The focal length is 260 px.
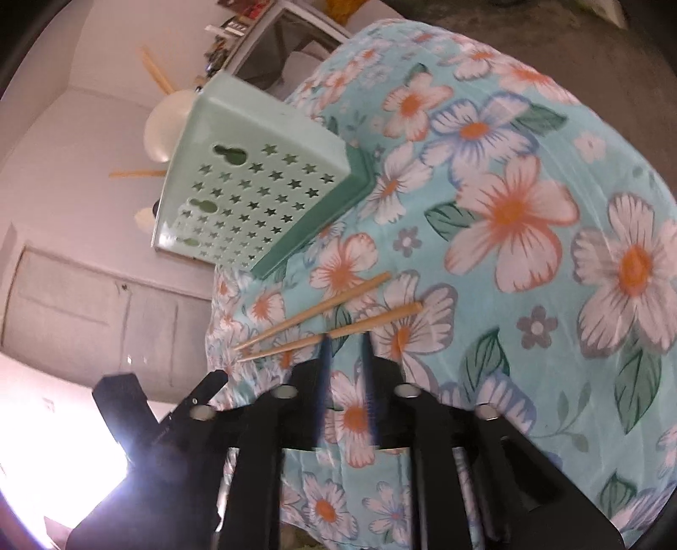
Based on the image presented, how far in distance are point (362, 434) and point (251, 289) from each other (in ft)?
0.838

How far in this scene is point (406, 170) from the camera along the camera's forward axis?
0.593 ft

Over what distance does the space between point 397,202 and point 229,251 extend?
202 mm

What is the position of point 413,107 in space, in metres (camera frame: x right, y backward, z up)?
(0.058, -0.184, 0.149)

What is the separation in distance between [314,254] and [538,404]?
218mm

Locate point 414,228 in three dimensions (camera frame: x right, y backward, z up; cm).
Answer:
(4.6, -16.6, 3.5)

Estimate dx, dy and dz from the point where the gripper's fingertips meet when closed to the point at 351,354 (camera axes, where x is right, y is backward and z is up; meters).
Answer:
(0.003, -0.053, -0.016)

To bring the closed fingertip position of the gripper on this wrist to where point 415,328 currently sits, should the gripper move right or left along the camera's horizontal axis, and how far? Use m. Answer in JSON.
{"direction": "right", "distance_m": 0.040}

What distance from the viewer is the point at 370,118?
217mm

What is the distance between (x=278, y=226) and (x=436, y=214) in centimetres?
16.0

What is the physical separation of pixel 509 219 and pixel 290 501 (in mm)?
303

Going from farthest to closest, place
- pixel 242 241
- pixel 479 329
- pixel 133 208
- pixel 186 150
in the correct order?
pixel 133 208
pixel 242 241
pixel 186 150
pixel 479 329

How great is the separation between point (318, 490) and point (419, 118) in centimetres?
32.2

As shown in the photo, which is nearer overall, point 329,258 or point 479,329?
point 479,329

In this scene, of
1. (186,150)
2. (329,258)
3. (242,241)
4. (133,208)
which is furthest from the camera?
(133,208)

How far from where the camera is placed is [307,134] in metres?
0.179

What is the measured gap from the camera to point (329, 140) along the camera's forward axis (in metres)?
0.197

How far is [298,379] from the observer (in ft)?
0.292

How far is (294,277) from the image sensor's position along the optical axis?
0.873ft

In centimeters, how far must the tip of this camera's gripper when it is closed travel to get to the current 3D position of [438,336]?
5.1

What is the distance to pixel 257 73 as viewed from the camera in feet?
4.943

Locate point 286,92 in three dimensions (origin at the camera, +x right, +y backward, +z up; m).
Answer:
(-0.358, -1.245, 1.136)

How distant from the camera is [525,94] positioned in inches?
4.26

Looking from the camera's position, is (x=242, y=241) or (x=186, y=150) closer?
(x=186, y=150)

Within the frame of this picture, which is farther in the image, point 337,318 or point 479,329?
point 337,318

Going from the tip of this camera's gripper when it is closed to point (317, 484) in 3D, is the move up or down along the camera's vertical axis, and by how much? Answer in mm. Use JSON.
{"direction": "down", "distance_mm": 137}

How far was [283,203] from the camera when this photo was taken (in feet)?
0.740
